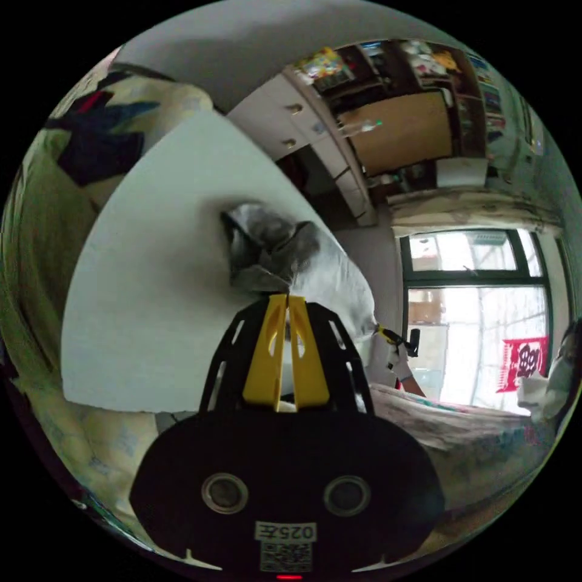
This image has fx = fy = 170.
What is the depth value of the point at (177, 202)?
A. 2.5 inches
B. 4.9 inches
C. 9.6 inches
C
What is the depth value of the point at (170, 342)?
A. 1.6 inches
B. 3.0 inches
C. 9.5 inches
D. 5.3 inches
C
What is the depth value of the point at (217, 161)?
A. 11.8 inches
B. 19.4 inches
A
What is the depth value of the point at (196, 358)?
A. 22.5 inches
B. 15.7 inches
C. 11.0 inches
C
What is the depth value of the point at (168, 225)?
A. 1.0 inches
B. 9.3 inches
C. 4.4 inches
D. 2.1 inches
B
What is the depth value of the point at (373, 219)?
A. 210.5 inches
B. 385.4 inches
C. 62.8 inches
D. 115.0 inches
C
